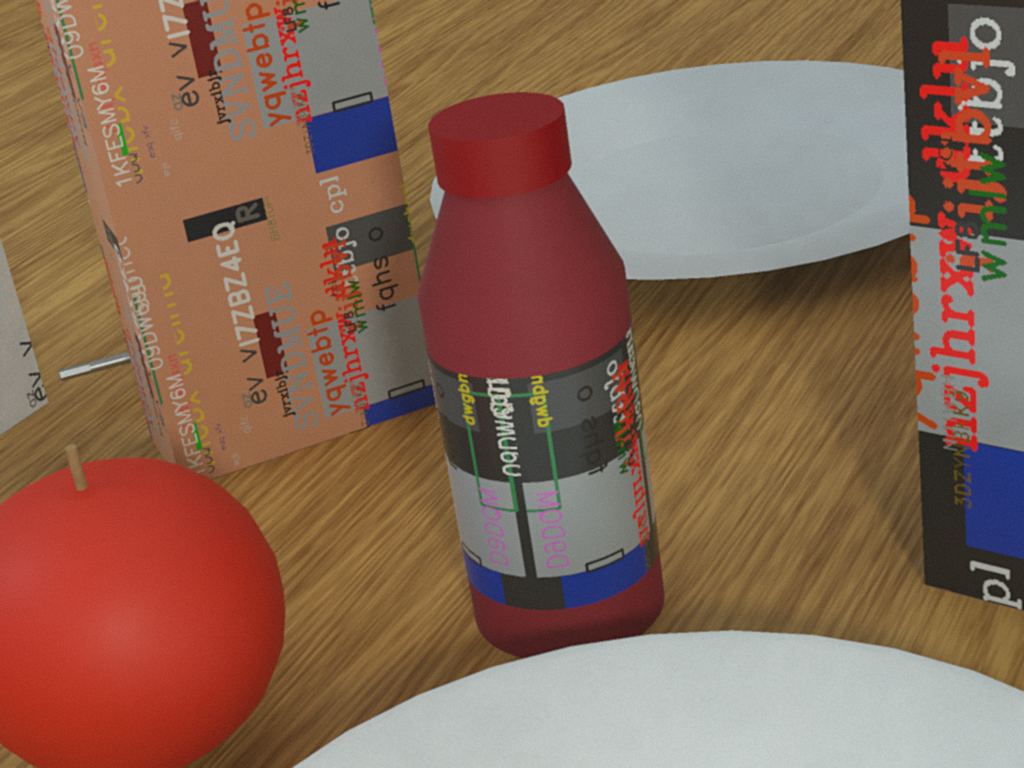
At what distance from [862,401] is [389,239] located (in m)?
0.145

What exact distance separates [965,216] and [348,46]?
0.192 metres

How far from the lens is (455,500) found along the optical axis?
430 millimetres

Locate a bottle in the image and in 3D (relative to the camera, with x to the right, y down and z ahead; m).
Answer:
[536, 385], at (0.005, 0.000, 0.398)

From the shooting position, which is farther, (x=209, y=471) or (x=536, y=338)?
(x=209, y=471)

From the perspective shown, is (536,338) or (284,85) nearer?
(536,338)

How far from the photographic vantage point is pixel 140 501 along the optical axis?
39.2 centimetres

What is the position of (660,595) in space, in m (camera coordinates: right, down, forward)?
(0.036, 0.052, 0.444)

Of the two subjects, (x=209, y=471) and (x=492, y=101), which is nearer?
(x=492, y=101)

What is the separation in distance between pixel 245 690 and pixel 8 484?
7.23 inches

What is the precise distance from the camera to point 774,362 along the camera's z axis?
0.551m

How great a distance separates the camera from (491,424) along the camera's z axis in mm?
405

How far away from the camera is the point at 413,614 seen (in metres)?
0.458

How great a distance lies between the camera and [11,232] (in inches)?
29.31

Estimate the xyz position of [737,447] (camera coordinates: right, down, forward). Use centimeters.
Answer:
(6.3, 1.8, 50.9)

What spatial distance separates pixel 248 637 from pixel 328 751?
3.4 cm

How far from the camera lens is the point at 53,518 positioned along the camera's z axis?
389 mm

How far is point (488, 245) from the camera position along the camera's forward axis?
0.391 metres
